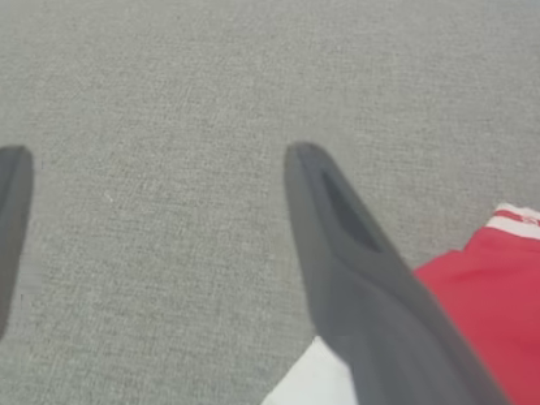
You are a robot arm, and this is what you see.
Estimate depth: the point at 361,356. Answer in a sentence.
The estimated depth of the point at 361,356 from the camera is 80 mm.
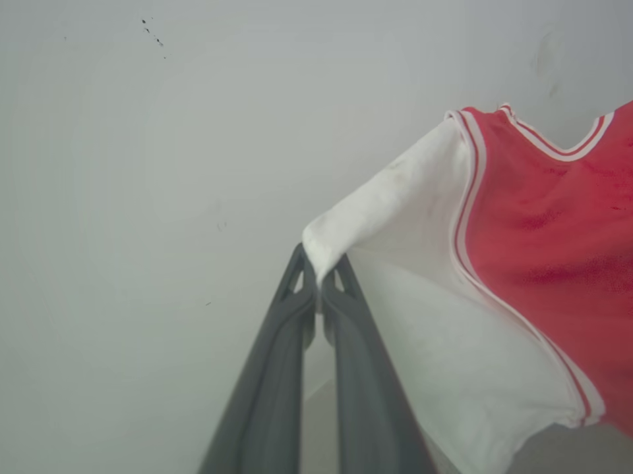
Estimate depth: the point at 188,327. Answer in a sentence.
The estimated depth of the point at 188,327 from the camera is 449 mm.
